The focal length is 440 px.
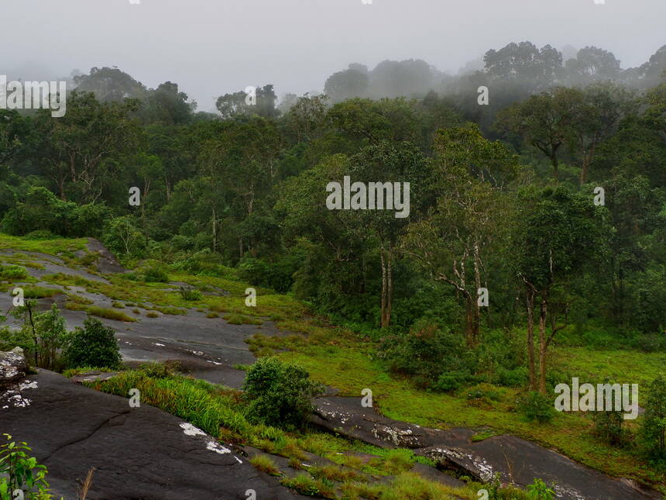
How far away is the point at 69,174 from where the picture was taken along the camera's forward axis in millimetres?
60497

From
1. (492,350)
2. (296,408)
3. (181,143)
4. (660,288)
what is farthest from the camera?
(181,143)

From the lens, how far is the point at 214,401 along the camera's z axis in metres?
12.2

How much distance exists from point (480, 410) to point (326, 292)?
16.6 metres

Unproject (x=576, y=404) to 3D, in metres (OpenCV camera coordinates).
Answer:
(9.52, 5.99, 16.80)

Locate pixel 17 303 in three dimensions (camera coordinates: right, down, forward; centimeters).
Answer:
(-1428, 239, 2162)

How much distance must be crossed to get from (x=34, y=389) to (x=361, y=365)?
15082 mm

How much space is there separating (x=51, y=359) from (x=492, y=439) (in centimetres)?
1317

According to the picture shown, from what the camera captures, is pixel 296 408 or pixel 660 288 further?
pixel 660 288

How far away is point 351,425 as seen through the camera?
47.4ft

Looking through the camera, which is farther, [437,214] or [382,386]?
[437,214]

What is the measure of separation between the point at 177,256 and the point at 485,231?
3456cm

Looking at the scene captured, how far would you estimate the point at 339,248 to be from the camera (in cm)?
3208

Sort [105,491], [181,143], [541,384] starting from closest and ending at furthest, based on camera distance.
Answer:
[105,491] < [541,384] < [181,143]

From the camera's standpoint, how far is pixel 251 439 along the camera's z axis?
10.6 metres

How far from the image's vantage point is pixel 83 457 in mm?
7917

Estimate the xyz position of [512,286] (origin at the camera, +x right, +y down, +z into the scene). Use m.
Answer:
(8.16, 1.64, 19.57)

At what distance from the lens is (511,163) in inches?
944

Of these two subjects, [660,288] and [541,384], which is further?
[660,288]

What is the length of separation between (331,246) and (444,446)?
20.4 metres

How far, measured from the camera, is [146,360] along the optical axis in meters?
17.1

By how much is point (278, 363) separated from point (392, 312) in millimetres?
15144

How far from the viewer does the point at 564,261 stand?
15297 millimetres
